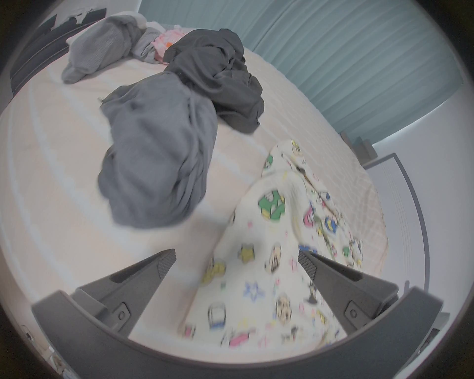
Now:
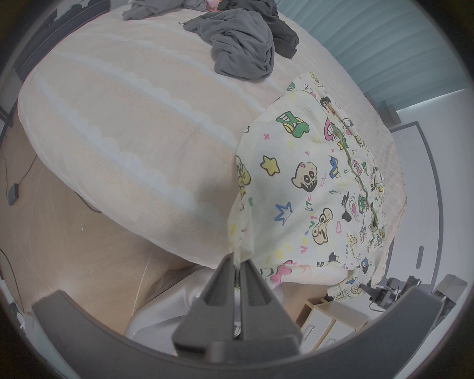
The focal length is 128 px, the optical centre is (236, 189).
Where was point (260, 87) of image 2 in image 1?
[182, 234]
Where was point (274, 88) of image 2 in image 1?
[207, 223]
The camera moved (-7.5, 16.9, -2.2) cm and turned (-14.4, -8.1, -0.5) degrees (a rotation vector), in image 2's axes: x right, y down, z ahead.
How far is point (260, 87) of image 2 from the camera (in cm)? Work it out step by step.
Same point in image 1: (182, 234)
Lens distortion: too large to triangulate
Estimated depth ≈ 16.1 cm
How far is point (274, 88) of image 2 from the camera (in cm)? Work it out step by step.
Same point in image 1: (207, 223)
Lens distortion: too large to triangulate
Estimated depth ≈ 17.3 cm
